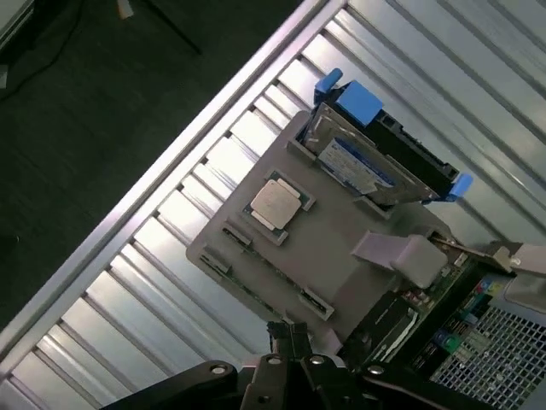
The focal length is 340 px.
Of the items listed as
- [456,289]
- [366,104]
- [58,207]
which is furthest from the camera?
[58,207]

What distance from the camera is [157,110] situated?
1.233 meters

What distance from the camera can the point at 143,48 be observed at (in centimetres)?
124.8

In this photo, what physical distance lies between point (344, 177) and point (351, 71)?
0.449ft

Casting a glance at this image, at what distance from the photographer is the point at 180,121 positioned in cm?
123.1

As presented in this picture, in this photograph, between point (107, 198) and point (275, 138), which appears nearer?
point (275, 138)

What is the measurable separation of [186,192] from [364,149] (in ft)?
0.711

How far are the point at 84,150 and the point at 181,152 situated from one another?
104.6 cm

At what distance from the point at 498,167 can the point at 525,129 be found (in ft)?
0.177

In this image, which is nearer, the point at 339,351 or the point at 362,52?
the point at 339,351

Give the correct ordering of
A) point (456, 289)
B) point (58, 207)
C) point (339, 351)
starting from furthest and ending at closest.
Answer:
1. point (58, 207)
2. point (456, 289)
3. point (339, 351)

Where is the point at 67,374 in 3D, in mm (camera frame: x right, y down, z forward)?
(-227, 183, 368)

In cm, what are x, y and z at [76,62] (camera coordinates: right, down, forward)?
(-73.5, -54.8, 124.5)

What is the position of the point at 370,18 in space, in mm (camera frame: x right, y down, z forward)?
(113, -219, 383)

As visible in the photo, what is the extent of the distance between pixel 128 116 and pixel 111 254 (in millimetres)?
1008

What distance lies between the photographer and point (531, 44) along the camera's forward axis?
1.260 feet

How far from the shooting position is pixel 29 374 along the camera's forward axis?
366mm

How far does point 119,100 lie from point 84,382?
111.1 cm

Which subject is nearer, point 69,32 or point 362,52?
point 362,52

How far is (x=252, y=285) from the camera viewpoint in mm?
361

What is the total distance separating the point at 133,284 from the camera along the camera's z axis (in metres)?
0.373

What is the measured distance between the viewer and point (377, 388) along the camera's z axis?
95 millimetres

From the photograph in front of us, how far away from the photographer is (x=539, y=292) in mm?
298
